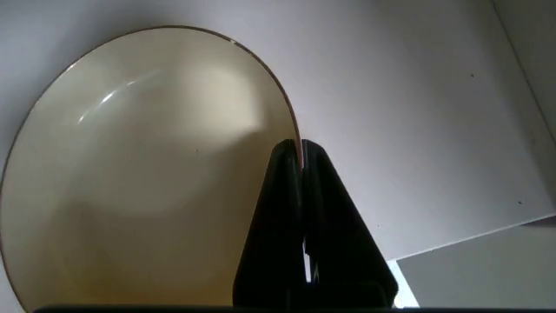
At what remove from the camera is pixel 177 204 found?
176 mm

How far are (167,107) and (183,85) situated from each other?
0.02m

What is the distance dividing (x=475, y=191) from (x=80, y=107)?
0.24 metres

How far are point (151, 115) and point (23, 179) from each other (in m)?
0.08

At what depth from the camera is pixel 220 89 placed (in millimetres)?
177

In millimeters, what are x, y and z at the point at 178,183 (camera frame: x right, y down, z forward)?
(-62, 17, 178)

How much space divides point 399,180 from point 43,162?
0.21 meters

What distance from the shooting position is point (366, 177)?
16.1cm

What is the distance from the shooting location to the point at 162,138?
185 mm

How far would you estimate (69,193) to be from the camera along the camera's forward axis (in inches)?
6.73

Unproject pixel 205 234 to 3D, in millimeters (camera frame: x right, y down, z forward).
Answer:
(-43, 46, 169)

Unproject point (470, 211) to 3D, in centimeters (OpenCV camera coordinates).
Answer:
(10.8, 3.0, 15.8)

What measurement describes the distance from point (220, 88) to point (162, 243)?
10.1cm

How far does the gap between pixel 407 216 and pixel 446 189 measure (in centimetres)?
2.7

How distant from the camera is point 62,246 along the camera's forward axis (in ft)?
0.52

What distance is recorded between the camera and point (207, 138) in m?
0.18

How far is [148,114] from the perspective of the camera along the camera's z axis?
0.611ft

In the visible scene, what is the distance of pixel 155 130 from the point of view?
18.6 cm
